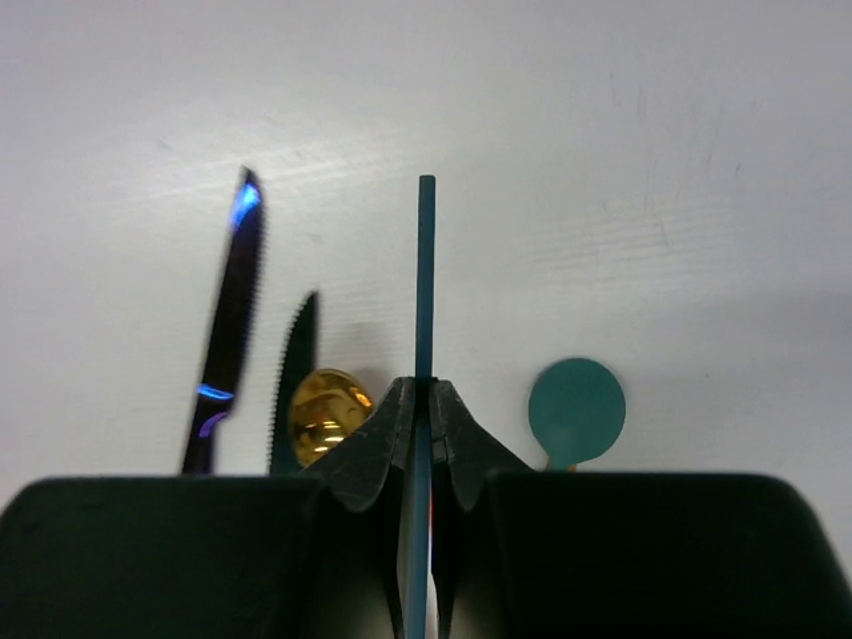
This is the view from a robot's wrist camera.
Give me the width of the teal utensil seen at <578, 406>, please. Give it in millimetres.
44

